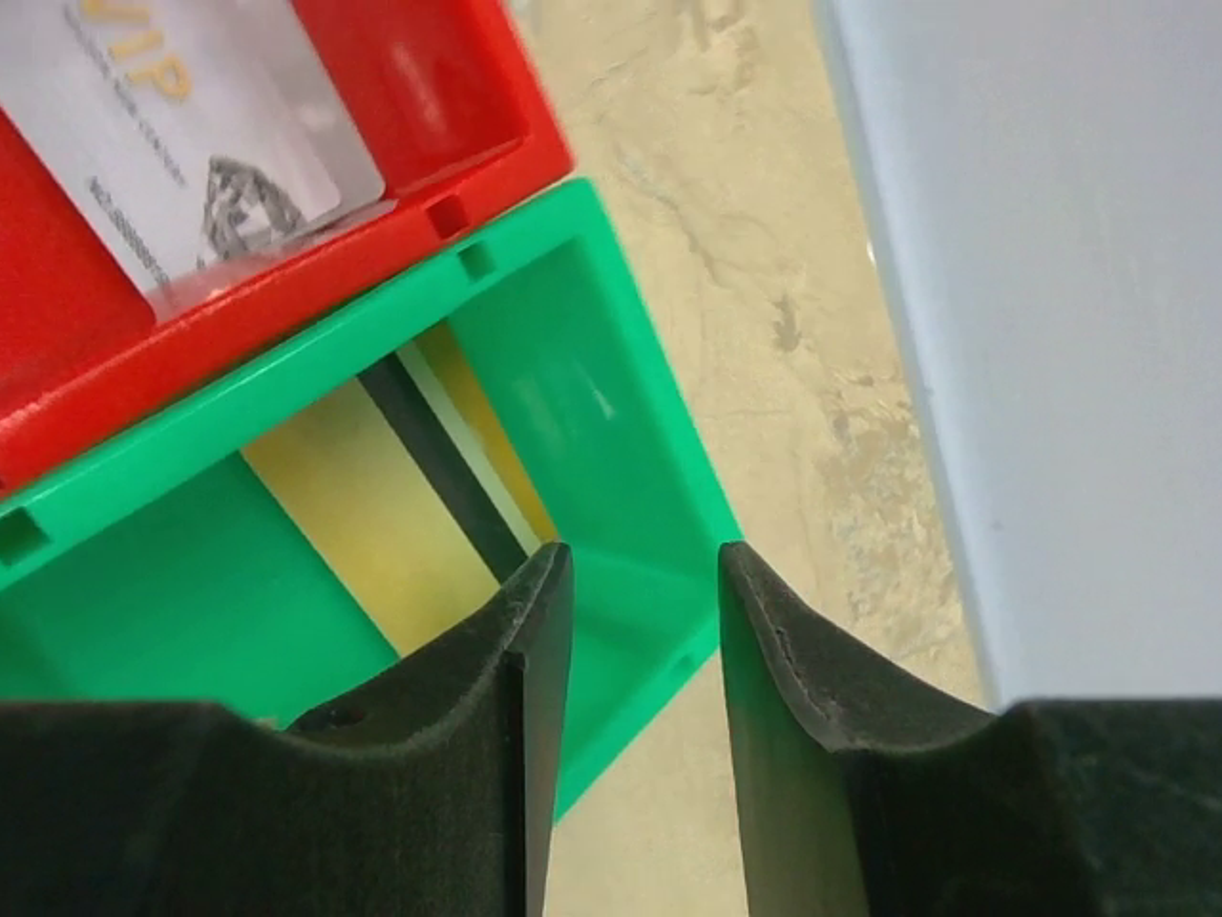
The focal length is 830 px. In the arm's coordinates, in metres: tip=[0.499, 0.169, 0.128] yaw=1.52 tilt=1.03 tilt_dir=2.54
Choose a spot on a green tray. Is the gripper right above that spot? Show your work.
Green tray: at (134, 583)
Going straight down, the gripper lands at: (398, 507)
Offset right in the picture ≈ -0.063 m
Offset up in the picture ≈ -0.014 m
Picture right, in the arm's axes = (cos(yaw), sin(yaw)) = (cos(1.52), sin(1.52)) = (0.051, 0.999)
Picture up, in the arm's axes = (-sin(yaw), cos(yaw)) = (-0.999, 0.051)
Move = offset right × picture right + offset up × picture up = -0.063 × (0.051, 0.999) + (-0.014) × (-0.999, 0.051) = (0.011, -0.064) m
New position = tip + move = (0.499, 0.169) + (0.011, -0.064) = (0.510, 0.105) m
Distance to move = √(0.011² + (-0.064)²) = 0.065 m
Lined up (within 0.02 m)? 0.065 ≥ 0.02, so no
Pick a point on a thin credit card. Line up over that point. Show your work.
Thin credit card: at (134, 86)
Going straight down, the gripper lands at: (398, 507)
Offset right in the picture ≈ -0.060 m
Offset up in the picture ≈ 0.096 m
Picture right, in the arm's axes = (cos(yaw), sin(yaw)) = (cos(1.52), sin(1.52)) = (0.051, 0.999)
Picture up, in the arm's axes = (-sin(yaw), cos(yaw)) = (-0.999, 0.051)
Move = offset right × picture right + offset up × picture up = -0.060 × (0.051, 0.999) + 0.096 × (-0.999, 0.051) = (-0.099, -0.055) m
New position = tip + move = (0.499, 0.169) + (-0.099, -0.055) = (0.400, 0.114) m
Distance to move = √((-0.099)² + (-0.055)²) = 0.113 m
Lined up before the move (within 0.02 m)? 0.113 ≥ 0.02, so no
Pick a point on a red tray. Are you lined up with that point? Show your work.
Red tray: at (4, 354)
Going straight down, the gripper lands at: (398, 507)
Offset right in the picture ≈ -0.085 m
Offset up in the picture ≈ 0.039 m
Picture right, in the arm's axes = (cos(yaw), sin(yaw)) = (cos(1.52), sin(1.52)) = (0.051, 0.999)
Picture up, in the arm's axes = (-sin(yaw), cos(yaw)) = (-0.999, 0.051)
Move = offset right × picture right + offset up × picture up = -0.085 × (0.051, 0.999) + 0.039 × (-0.999, 0.051) = (-0.043, -0.083) m
New position = tip + move = (0.499, 0.169) + (-0.043, -0.083) = (0.456, 0.086) m
Distance to move = √((-0.043)² + (-0.083)²) = 0.093 m
Lined up (within 0.02 m)? 0.093 ≥ 0.02, so no
